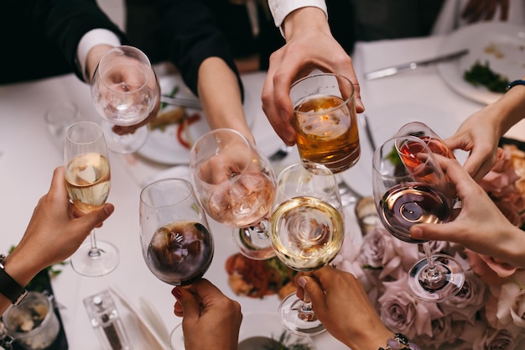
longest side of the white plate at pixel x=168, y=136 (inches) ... 9.4
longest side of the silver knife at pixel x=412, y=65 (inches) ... 7.3
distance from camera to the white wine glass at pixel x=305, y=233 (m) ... 1.096
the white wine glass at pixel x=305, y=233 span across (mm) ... 94
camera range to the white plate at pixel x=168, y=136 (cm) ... 141.7
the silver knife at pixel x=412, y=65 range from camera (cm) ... 150.0
